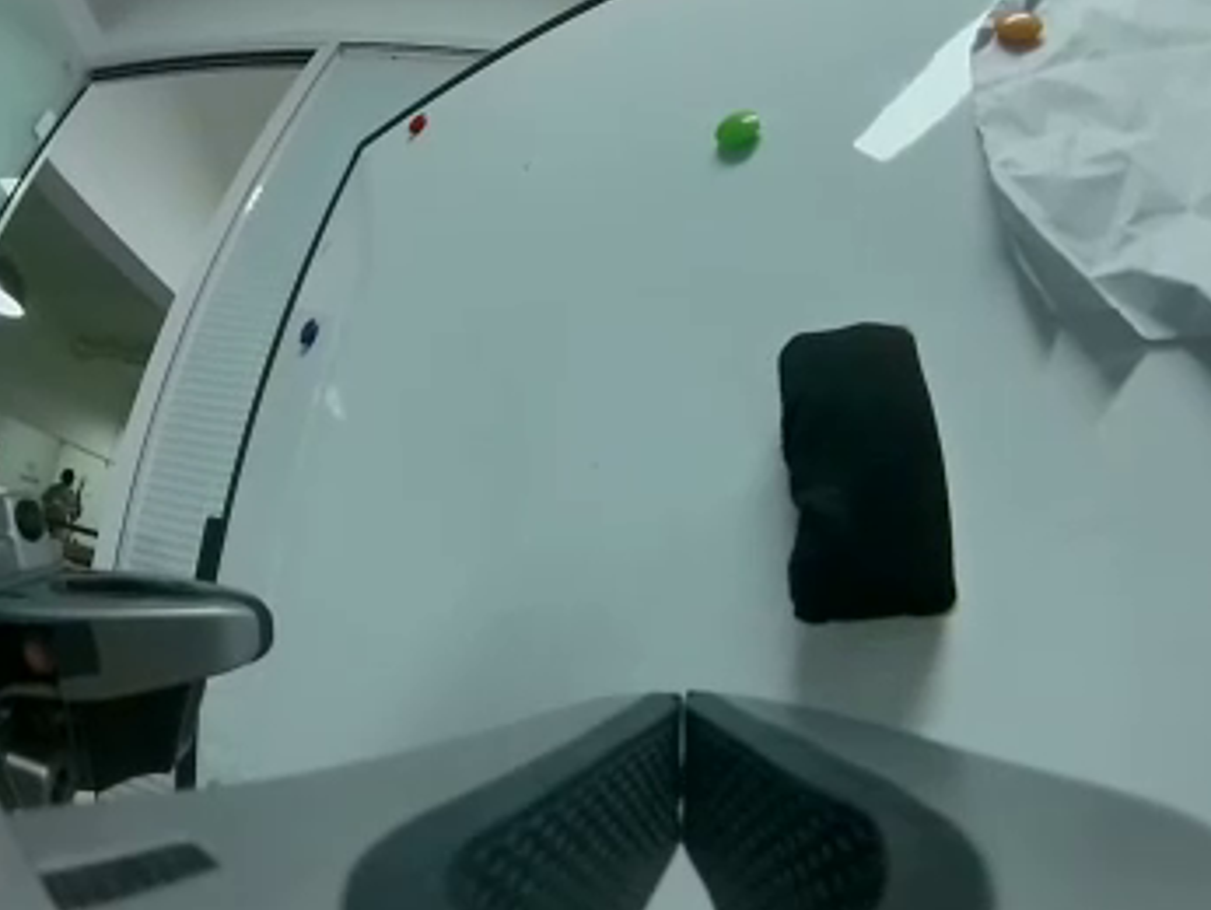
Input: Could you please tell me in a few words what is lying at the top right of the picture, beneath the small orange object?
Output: A crumpled white sheet
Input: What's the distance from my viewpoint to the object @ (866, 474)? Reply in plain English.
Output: Around 0.174 meters.
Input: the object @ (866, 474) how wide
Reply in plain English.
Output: Something like 0.054 meters.
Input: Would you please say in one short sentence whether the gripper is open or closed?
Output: The gripper is closed.
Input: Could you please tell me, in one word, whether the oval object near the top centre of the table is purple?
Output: Green
